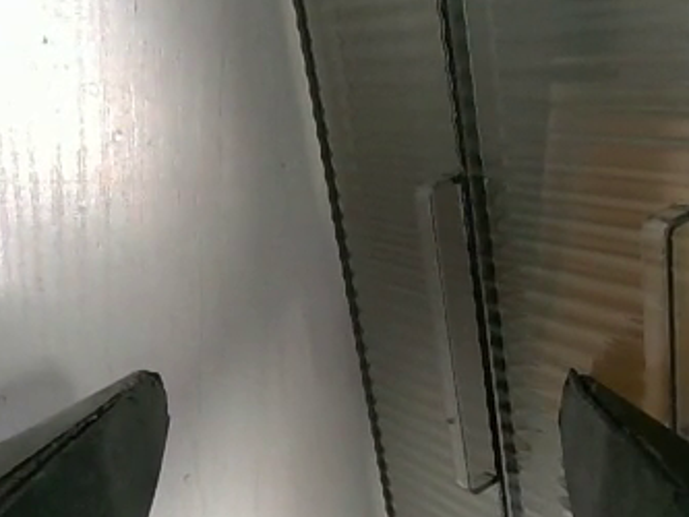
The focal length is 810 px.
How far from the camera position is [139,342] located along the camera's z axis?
0.184 m

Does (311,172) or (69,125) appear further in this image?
(311,172)

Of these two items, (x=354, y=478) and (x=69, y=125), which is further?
(x=354, y=478)

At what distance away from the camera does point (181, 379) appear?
0.191 metres

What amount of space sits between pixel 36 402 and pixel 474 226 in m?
0.099

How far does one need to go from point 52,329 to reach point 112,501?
6.2 centimetres

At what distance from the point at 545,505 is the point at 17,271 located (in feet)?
0.396

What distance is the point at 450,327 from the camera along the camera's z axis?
166 mm

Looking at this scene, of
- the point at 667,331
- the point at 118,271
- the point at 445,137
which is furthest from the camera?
the point at 118,271

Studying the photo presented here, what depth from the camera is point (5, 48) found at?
160mm

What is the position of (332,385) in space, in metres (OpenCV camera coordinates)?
(-0.003, 0.034, 0.216)

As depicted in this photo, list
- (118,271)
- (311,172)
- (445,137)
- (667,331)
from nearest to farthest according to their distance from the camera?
1. (667,331)
2. (445,137)
3. (118,271)
4. (311,172)

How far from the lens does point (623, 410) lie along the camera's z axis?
0.385 feet

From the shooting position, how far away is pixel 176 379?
19.1 centimetres

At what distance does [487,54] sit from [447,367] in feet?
0.213

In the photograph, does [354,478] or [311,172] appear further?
[354,478]

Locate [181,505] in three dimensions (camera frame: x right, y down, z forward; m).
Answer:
(-0.040, 0.060, 0.197)

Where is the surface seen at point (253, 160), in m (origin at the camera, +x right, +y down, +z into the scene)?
(-0.021, -0.023, 0.192)

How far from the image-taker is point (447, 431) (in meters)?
0.191

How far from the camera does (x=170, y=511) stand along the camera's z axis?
195mm

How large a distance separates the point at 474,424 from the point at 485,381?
11mm

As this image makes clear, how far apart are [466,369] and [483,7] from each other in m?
0.072

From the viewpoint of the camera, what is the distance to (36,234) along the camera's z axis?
0.168m
